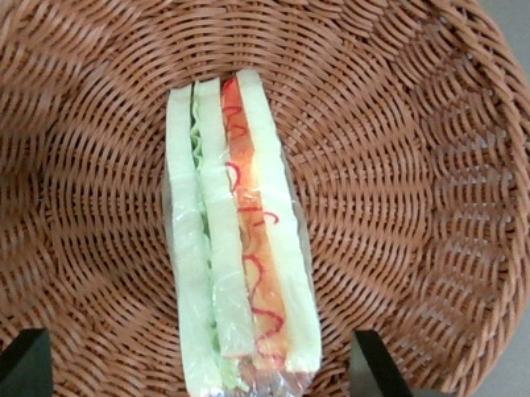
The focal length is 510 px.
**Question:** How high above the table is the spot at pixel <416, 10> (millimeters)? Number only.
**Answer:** 48

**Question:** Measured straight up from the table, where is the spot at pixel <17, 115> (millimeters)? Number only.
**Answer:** 30

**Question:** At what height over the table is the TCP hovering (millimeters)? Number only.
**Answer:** 137

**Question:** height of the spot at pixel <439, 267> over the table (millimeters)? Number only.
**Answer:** 26

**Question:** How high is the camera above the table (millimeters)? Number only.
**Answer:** 294

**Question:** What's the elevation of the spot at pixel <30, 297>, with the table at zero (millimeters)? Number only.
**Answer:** 30

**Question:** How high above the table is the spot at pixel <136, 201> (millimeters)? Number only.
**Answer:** 15

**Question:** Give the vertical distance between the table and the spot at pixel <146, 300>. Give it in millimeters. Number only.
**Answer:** 15

